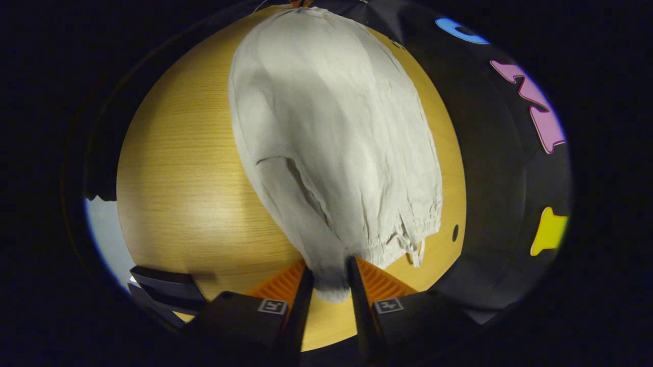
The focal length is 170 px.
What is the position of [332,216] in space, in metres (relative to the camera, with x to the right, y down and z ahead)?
(0.005, 0.028, 0.134)

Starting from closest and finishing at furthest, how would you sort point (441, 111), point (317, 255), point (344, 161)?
point (317, 255) → point (344, 161) → point (441, 111)

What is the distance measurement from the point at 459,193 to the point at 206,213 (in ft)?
1.643

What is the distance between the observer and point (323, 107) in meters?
0.139

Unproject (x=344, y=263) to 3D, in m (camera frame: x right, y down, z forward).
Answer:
(0.014, 0.073, 0.126)

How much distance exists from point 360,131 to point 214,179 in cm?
14.3

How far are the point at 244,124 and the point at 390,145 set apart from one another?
158 millimetres

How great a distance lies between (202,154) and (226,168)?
2.3cm

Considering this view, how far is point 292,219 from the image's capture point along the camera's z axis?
0.114m

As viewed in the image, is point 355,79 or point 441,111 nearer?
point 355,79

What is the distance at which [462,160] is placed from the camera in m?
0.396

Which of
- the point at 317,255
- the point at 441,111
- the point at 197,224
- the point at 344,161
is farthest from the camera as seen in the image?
the point at 441,111

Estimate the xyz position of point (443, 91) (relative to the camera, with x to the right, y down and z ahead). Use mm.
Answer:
(457, -430, 414)

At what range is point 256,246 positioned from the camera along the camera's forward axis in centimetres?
10.7

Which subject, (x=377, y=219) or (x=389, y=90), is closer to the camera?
(x=377, y=219)

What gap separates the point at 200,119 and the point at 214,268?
130 millimetres

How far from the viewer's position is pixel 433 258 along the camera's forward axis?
240 millimetres

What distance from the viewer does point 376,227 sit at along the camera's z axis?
0.157 metres

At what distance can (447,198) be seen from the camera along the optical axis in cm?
28.1

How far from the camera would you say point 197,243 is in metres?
0.084

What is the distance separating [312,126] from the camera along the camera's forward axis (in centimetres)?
13.2

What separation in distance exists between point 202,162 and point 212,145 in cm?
1.7

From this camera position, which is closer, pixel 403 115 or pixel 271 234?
pixel 271 234
